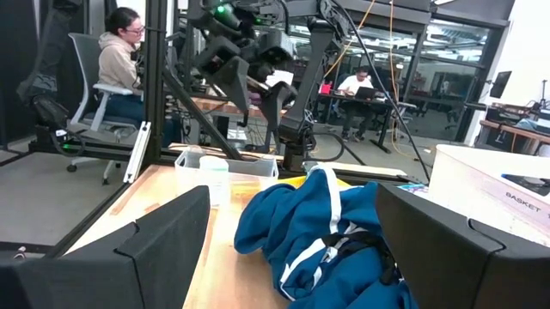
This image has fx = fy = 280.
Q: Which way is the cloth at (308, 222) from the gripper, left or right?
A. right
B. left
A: A
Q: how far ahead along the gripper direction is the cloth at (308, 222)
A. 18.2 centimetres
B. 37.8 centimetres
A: A
